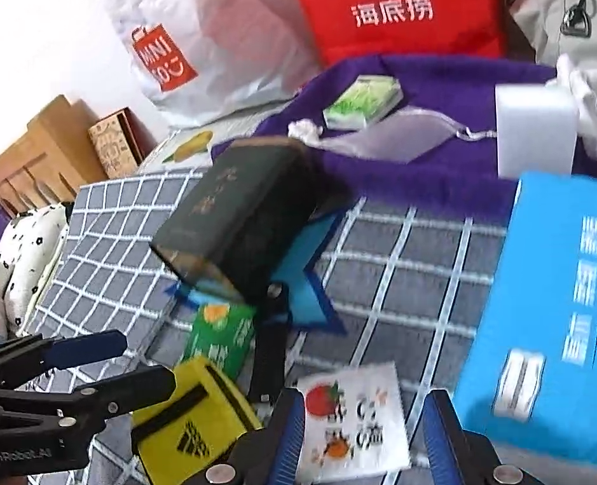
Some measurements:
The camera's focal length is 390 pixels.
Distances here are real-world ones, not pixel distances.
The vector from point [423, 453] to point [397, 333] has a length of 74 millimetres.
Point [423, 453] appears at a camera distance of 164 millimetres.
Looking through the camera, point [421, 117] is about 335 millimetres away.
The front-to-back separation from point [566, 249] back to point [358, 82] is 250 millimetres.
